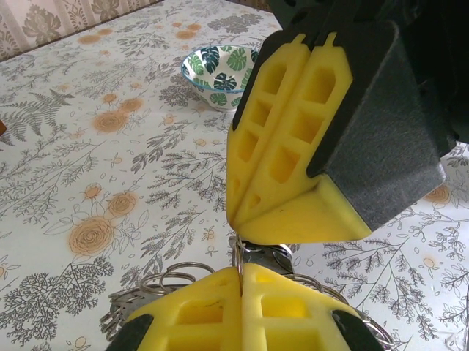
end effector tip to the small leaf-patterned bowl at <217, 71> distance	38.1cm
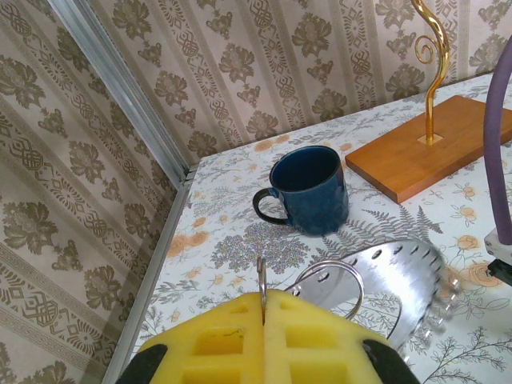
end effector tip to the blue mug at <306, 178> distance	34.4cm
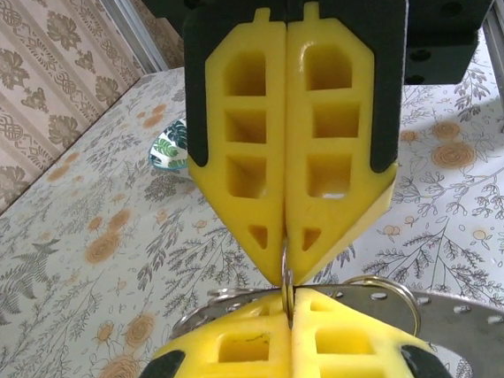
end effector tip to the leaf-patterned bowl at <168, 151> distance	38.4cm
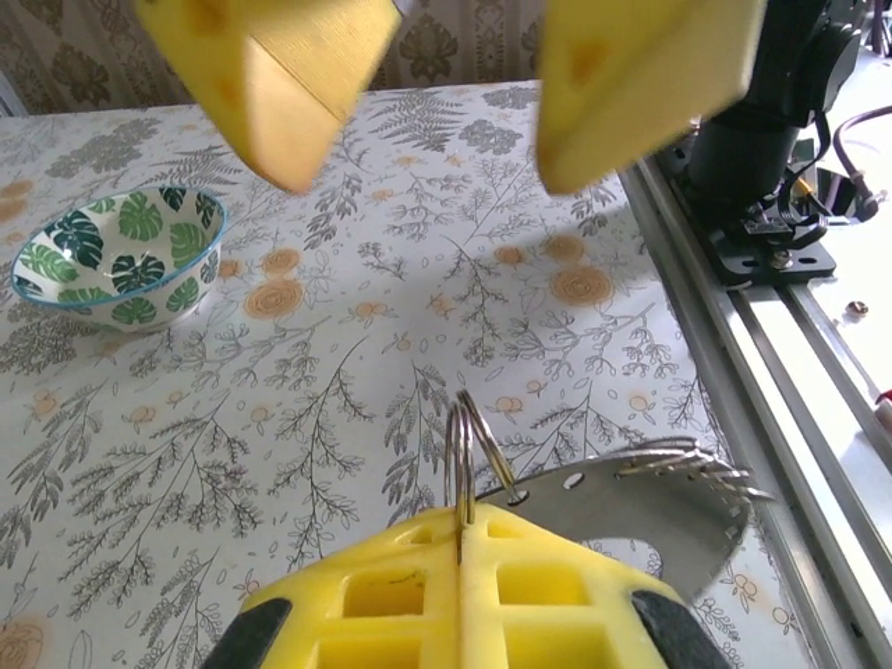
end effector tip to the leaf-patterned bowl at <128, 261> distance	37.0cm
